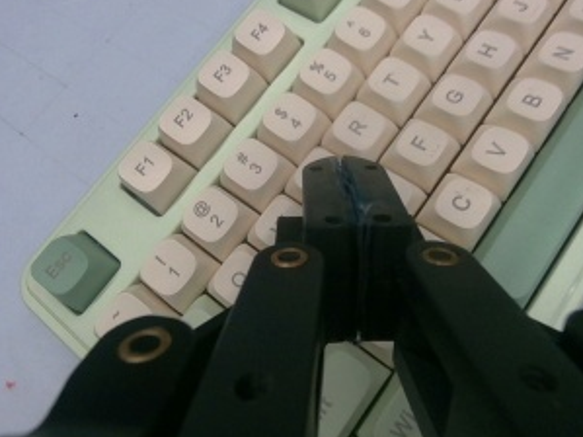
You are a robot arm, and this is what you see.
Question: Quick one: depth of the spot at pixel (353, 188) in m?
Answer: 0.097 metres or so.

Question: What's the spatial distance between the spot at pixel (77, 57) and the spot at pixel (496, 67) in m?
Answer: Close to 0.193 metres.

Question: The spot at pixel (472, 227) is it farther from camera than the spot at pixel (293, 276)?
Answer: yep

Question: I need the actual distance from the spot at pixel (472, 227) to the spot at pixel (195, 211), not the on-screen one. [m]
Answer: It's about 0.077 metres.

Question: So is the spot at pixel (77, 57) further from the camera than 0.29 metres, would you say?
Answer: nope

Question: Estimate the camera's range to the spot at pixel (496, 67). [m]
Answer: It's 0.123 metres away.

